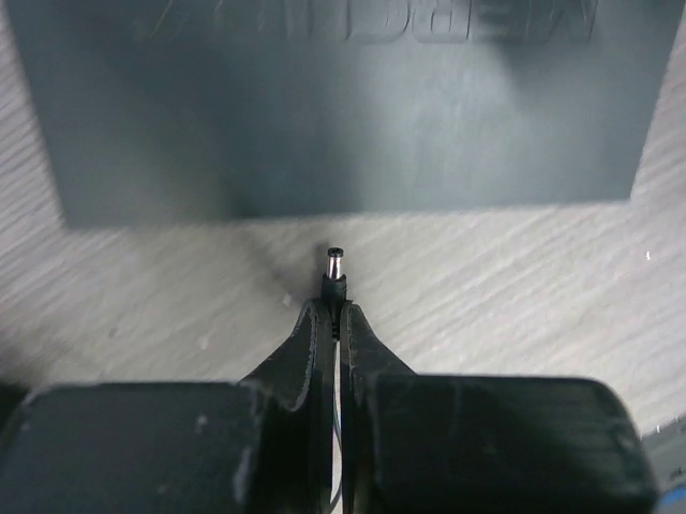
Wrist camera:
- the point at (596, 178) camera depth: 121 mm
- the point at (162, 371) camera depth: 155 mm
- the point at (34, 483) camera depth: 29 mm
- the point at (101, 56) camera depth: 89 mm
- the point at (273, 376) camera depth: 80 mm
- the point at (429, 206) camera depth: 117 mm
